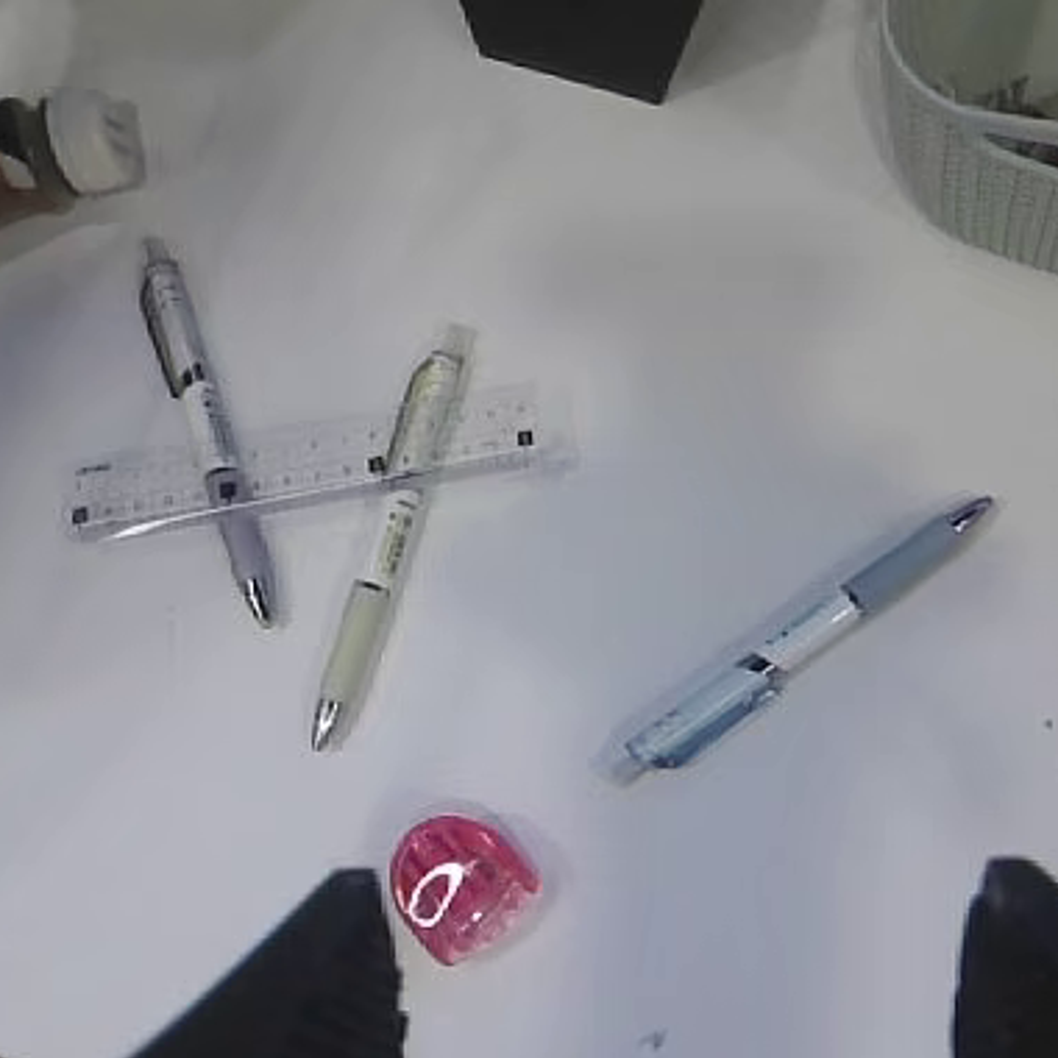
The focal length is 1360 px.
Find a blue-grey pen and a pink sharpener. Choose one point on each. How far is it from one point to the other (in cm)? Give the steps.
Blue-grey pen: at (716, 708), depth: about 42.0 cm
Pink sharpener: at (463, 883), depth: about 40.6 cm
Offset across the image: about 9.1 cm
Depth offset = 42.0 - 40.6 = 1.4 cm
Distance = sqrt(offset across the image^2 + depth offset^2) = sqrt(9.1^2 + 1.4^2) = 9.2 cm
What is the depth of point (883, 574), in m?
0.425
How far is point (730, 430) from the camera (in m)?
0.452
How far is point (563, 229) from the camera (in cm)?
47.6
